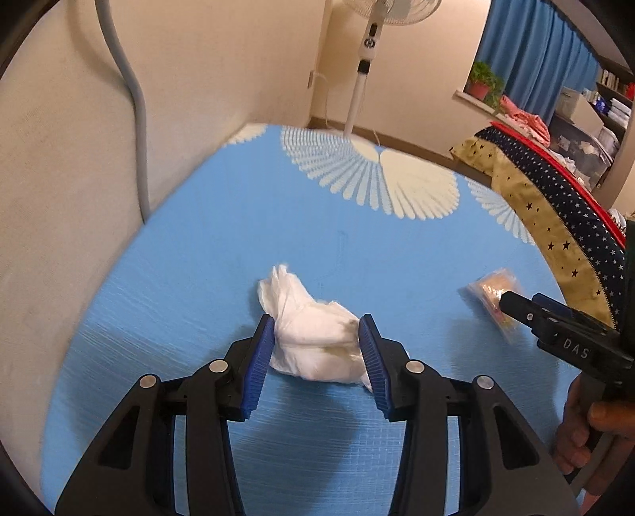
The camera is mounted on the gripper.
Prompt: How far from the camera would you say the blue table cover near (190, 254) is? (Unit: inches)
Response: Looks like 5.9 in.

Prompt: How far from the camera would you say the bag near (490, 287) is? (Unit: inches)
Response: Looks like 6.9 in.

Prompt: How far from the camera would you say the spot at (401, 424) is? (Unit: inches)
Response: Looks like 4.3 in.

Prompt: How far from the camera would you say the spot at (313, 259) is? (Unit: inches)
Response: Looks like 6.9 in.

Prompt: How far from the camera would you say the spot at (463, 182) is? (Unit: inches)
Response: Looks like 13.0 in.

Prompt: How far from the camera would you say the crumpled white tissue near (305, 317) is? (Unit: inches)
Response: Looks like 4.7 in.

